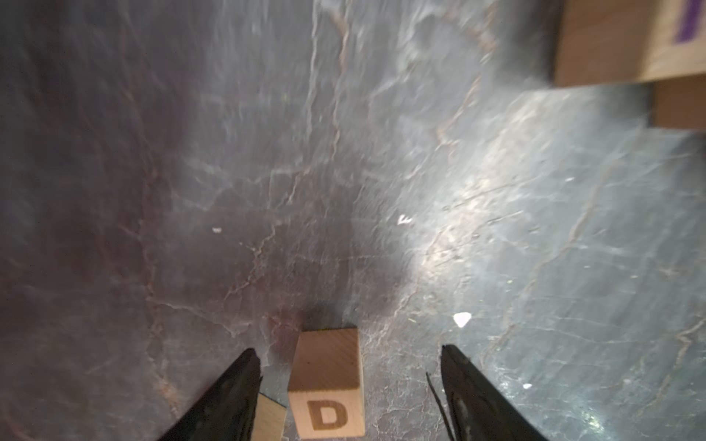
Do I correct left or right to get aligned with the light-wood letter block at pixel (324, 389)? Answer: left
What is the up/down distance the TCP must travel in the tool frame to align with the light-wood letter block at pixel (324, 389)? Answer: down 0.014 meters
